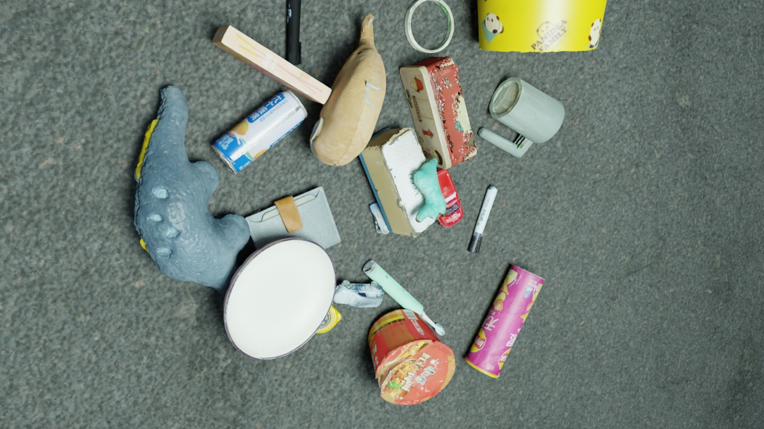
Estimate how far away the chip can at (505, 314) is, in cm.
105.7
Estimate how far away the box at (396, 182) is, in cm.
88.2
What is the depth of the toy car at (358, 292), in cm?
91.5
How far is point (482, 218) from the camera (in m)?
1.001
